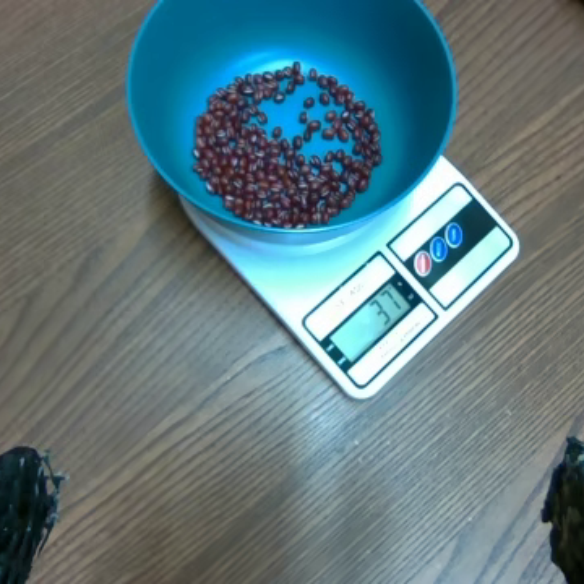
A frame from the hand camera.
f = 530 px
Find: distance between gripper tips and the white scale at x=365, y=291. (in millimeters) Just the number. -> 234
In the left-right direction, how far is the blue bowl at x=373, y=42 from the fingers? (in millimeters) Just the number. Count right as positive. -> 41
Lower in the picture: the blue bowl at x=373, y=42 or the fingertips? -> The fingertips
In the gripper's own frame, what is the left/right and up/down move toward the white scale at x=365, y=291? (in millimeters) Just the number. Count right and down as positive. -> [37, 69]
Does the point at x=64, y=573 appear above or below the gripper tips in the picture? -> Below
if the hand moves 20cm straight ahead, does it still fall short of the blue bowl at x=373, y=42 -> Yes
